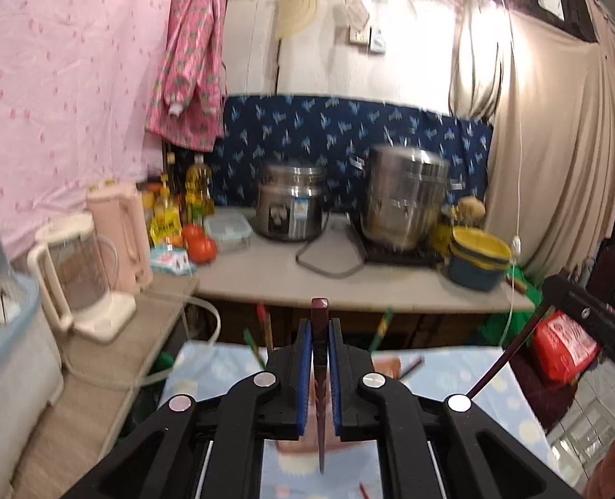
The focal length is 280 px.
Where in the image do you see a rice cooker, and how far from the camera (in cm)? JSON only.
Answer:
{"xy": [290, 207], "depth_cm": 89.3}

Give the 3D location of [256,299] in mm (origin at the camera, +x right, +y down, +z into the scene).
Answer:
(-127, 125, 677)

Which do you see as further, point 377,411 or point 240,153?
point 240,153

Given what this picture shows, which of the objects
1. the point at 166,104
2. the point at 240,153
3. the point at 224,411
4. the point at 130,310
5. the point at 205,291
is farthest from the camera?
the point at 240,153

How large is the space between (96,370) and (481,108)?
1567 mm

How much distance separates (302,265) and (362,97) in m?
0.814

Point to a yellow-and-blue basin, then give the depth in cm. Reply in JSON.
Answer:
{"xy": [477, 255], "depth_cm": 71.1}

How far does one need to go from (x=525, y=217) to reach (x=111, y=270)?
1.518m

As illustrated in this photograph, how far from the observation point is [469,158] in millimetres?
998

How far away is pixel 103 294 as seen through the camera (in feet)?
1.496

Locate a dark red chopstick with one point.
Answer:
(320, 318)

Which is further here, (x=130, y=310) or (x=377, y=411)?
(x=130, y=310)

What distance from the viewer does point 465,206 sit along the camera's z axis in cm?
91.5

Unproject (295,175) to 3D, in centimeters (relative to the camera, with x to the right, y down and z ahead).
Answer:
(-4.0, -23.7, 87.1)

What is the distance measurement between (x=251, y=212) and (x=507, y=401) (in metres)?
1.148

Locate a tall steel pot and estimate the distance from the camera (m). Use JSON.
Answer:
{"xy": [402, 201], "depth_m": 0.789}

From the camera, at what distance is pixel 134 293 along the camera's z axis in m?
0.566

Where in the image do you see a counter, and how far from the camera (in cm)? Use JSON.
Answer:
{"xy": [274, 277], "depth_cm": 75.9}

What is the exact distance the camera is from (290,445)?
0.333 m

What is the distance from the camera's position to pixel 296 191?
0.881 metres

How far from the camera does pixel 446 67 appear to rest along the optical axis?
988 mm

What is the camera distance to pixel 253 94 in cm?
99.0
